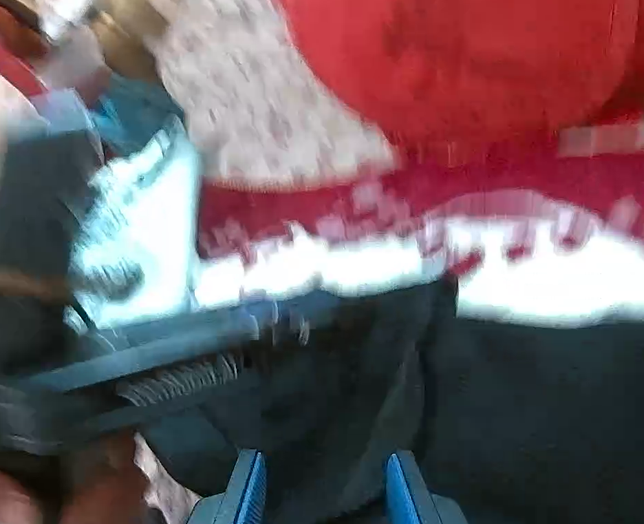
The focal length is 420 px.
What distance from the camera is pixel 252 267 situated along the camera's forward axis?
437 millimetres

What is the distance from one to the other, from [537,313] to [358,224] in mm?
182

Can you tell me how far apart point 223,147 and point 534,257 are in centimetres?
62.6

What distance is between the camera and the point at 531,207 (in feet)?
0.78

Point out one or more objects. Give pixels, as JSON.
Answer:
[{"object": "black pants", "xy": [592, 418]}]

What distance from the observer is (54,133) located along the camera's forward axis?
0.11 m

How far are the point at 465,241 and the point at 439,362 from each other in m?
0.10

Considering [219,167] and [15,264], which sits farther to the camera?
[219,167]

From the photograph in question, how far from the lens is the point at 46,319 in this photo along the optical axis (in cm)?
11.0

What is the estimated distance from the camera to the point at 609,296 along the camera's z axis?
0.532ft

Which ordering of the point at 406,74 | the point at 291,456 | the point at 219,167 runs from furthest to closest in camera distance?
1. the point at 219,167
2. the point at 406,74
3. the point at 291,456

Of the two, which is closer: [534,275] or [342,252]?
[534,275]

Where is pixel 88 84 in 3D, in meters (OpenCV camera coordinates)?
(-0.572, -0.482, 0.897)

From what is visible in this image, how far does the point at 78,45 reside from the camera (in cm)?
90.1

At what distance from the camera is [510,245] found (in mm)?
225

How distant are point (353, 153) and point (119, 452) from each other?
0.53 m

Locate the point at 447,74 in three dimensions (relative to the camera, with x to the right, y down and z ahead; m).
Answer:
(0.111, -0.176, 0.350)

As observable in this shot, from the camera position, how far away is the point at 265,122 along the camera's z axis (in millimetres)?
698
